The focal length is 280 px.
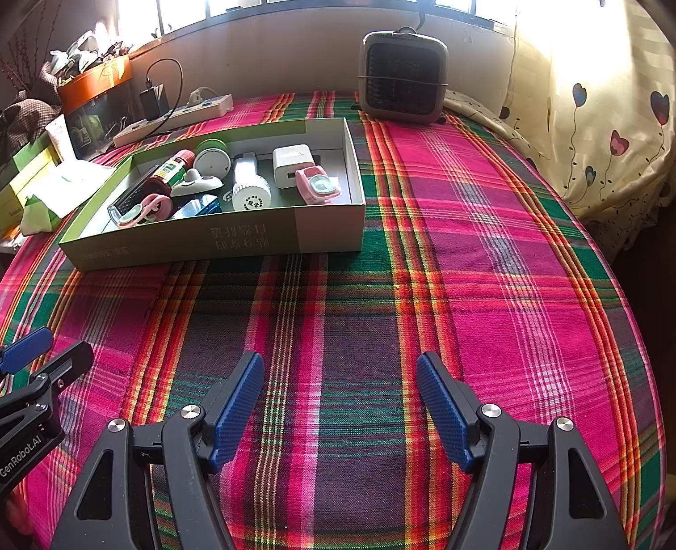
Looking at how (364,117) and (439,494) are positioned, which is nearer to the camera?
(439,494)

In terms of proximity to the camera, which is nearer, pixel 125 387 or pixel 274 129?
pixel 125 387

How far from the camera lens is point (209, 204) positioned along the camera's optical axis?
0.176 meters

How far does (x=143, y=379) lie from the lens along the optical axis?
0.111 meters

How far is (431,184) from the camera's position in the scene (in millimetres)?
221

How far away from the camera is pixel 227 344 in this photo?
0.128 m

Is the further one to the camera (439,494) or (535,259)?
(535,259)

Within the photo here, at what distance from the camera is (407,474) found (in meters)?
0.088

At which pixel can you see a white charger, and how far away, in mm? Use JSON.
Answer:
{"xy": [293, 165], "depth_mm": 196}

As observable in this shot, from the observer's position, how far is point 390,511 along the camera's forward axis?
0.254 ft

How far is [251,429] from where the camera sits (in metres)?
0.101

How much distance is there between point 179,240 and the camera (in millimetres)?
147

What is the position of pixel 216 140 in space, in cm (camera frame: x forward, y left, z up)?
(21.8, 11.4, 12.8)

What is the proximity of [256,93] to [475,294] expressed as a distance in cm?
59.7

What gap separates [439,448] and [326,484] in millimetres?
50

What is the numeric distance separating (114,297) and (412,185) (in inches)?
9.74

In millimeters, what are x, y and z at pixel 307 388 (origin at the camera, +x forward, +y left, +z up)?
(114, 14, -50)

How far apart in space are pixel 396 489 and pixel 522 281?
5.71 inches

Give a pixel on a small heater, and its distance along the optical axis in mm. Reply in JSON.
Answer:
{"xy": [402, 78], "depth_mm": 282}
